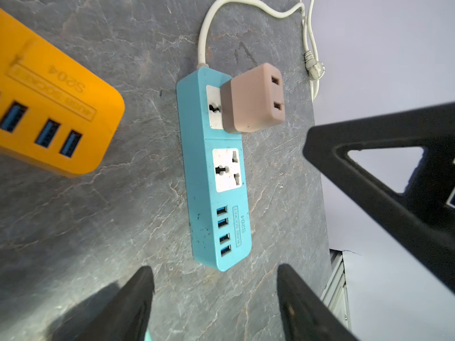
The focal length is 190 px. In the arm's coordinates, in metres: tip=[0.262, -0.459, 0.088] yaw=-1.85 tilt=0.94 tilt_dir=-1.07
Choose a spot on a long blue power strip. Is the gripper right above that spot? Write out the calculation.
Long blue power strip: pixel (211, 147)
Spot straight below the gripper: (143, 250)
Error right in the picture ≈ 0.038 m
Error up in the picture ≈ 0.075 m
Picture right, in the arm's axes = (cos(yaw), sin(yaw)) = (cos(-1.85), sin(-1.85)) = (-0.276, -0.961)
Picture up, in the arm's axes = (-sin(yaw), cos(yaw)) = (0.961, -0.276)
Move = error right × picture right + error up × picture up = 0.038 × (-0.276, -0.961) + 0.075 × (0.961, -0.276) = (0.062, -0.057) m
Target = tip + move = (0.262, -0.459) + (0.062, -0.057) = (0.324, -0.516) m
Length of the move = √(0.062² + (-0.057)²) = 0.084 m
Lined up (within 0.02 m)? 0.084 ≥ 0.02, so no
